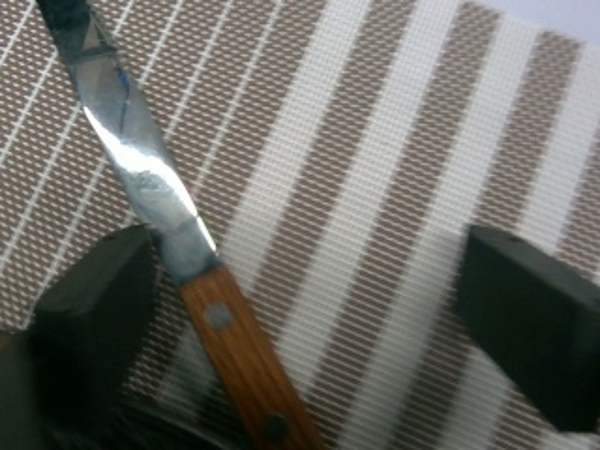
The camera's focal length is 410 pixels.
What's the camera's distance to the spot at column 192, row 87 (cm)? Just the number.
=> 10.7
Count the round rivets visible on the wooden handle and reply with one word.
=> Two
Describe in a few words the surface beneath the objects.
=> A brown and white striped woven mat
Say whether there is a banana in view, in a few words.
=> No, there isn't.
